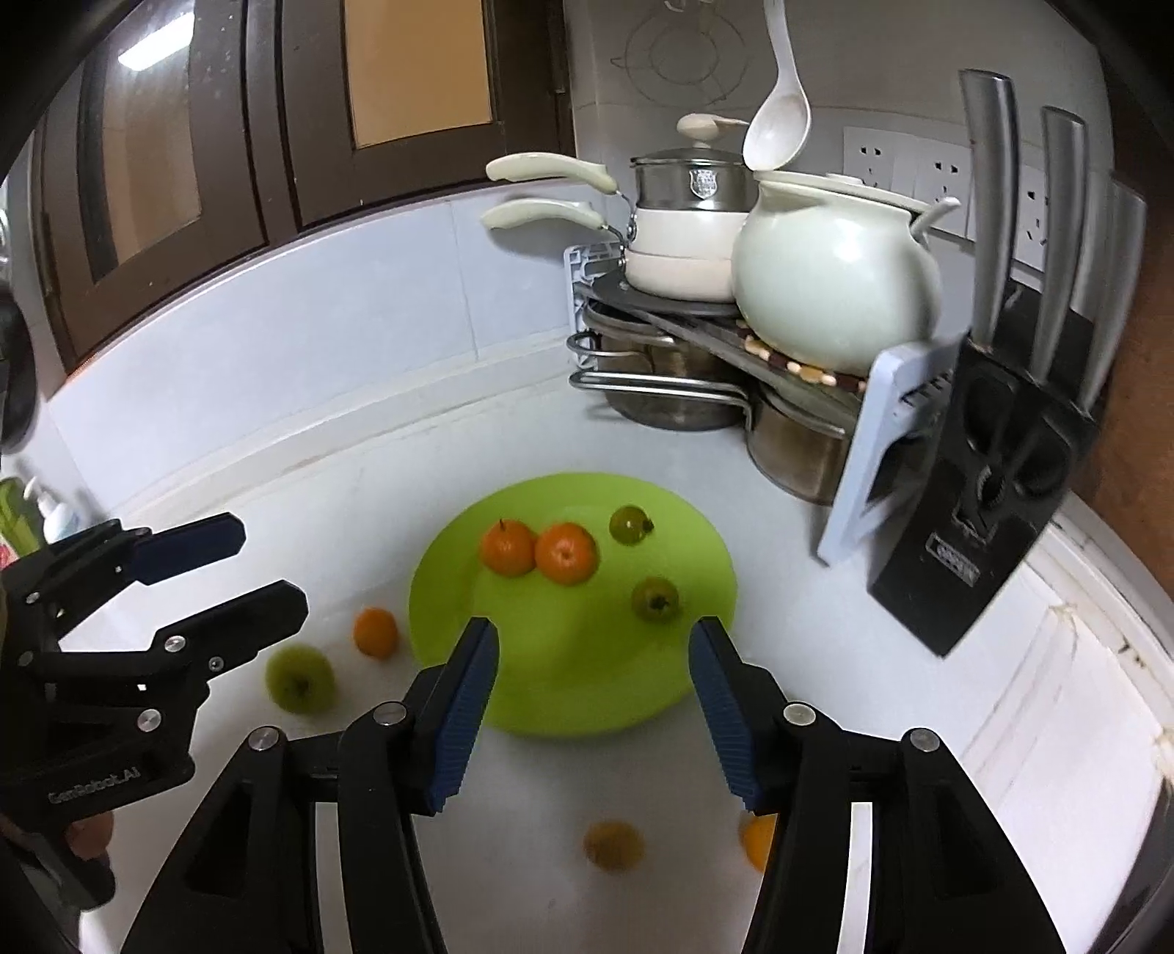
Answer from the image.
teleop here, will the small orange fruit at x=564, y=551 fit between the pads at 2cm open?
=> no
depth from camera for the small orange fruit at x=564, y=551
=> ~29.5cm
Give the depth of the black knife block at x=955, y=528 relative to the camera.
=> ~21.0cm
